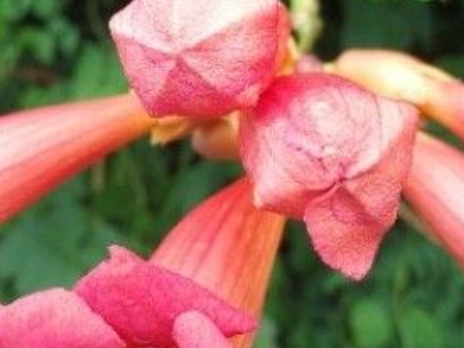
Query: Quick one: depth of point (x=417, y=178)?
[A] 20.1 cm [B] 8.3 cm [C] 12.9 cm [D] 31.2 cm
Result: D
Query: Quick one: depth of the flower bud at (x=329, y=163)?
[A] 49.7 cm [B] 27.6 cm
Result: B
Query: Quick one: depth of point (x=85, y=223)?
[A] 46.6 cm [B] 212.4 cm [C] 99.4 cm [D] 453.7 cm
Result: A
